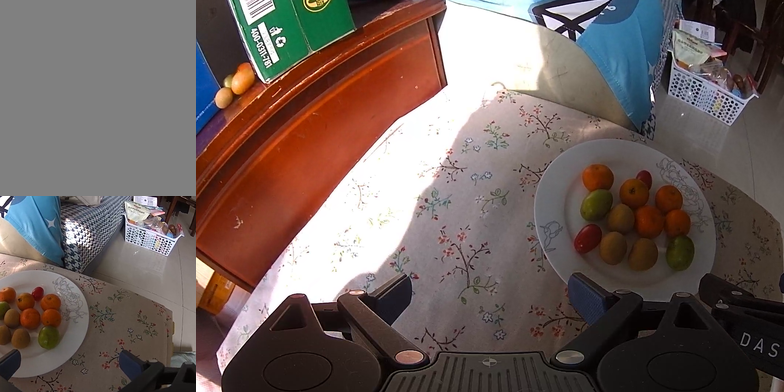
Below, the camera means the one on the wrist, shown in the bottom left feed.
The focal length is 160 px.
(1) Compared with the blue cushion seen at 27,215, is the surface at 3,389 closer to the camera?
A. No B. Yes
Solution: B. Yes
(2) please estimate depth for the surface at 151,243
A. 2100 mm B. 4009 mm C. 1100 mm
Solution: C. 1100 mm
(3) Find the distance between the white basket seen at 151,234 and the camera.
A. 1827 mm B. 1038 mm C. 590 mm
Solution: B. 1038 mm
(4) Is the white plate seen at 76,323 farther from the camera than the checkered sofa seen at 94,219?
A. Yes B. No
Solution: B. No
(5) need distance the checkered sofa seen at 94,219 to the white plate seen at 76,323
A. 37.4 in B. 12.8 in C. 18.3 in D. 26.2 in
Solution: C. 18.3 in
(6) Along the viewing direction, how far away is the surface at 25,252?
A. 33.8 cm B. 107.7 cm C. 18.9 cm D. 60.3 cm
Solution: A. 33.8 cm
